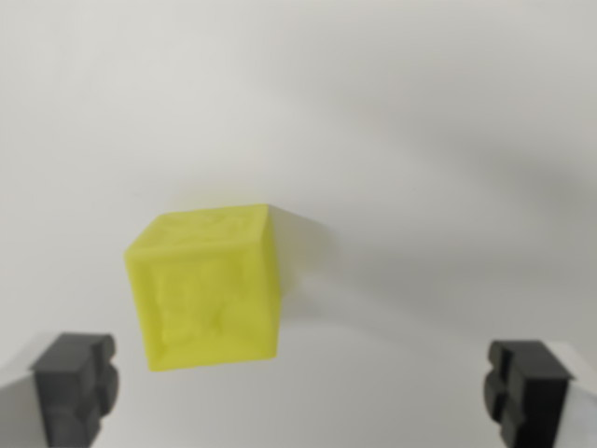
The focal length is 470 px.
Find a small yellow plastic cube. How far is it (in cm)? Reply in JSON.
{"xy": [201, 268], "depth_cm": 19.0}
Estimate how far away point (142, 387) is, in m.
0.260
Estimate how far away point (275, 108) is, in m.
0.221
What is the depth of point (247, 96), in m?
0.219
